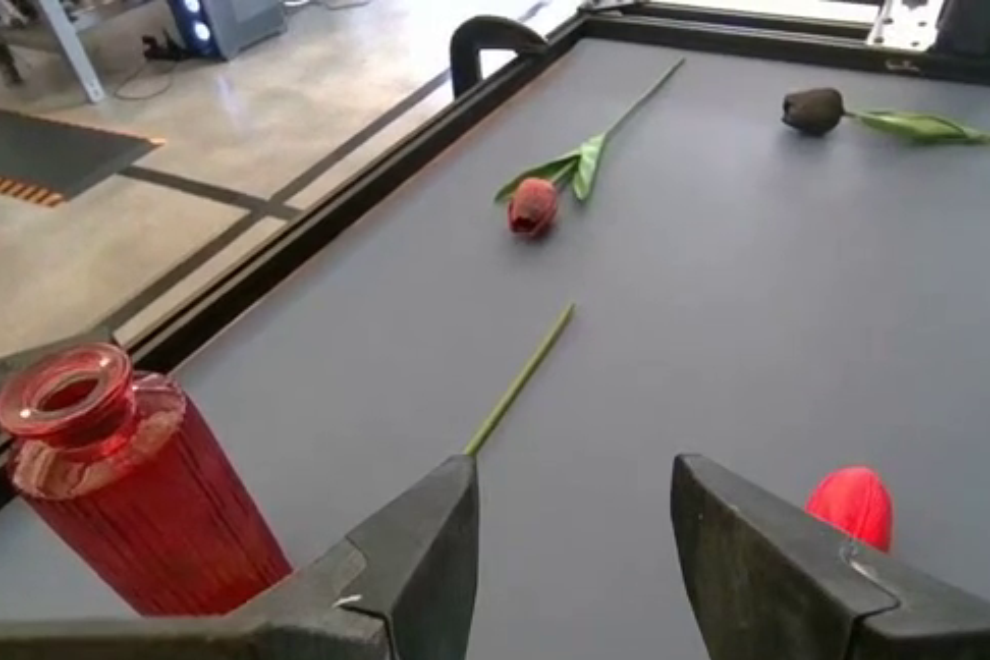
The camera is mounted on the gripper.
- Does the photo show a red vase? (Y/N)
- Y
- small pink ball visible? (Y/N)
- N
